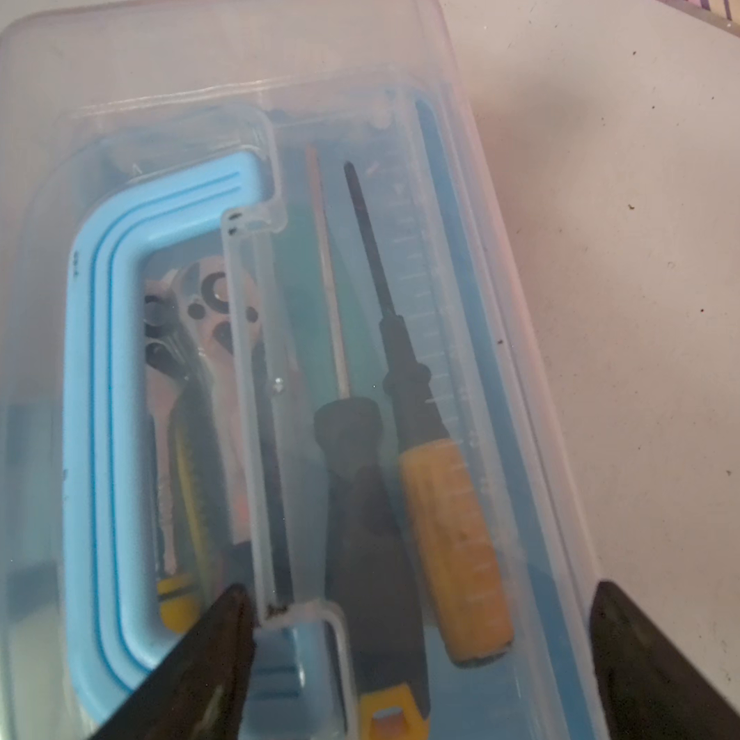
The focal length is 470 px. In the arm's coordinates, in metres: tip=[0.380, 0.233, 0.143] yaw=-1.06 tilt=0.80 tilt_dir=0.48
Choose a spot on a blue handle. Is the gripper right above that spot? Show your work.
Blue handle: pixel (97, 397)
Where the gripper would land: (400, 557)
Error right in the image ≈ -0.075 m
Error up in the image ≈ 0.043 m
Image right, in the arm's axes = (cos(yaw), sin(yaw)) = (cos(-1.06), sin(-1.06)) = (0.489, -0.872)
Image up, in the arm's axes = (-sin(yaw), cos(yaw)) = (0.872, 0.489)
Move = error right × image right + error up × image up = -0.075 × (0.489, -0.872) + 0.043 × (0.872, 0.489) = (0.001, 0.086) m
New position = tip + move = (0.380, 0.233) + (0.001, 0.086) = (0.381, 0.319) m
Length of the move = √(0.001² + 0.086²) = 0.086 m
Lined up (within 0.02 m)? 0.086 ≥ 0.02, so no
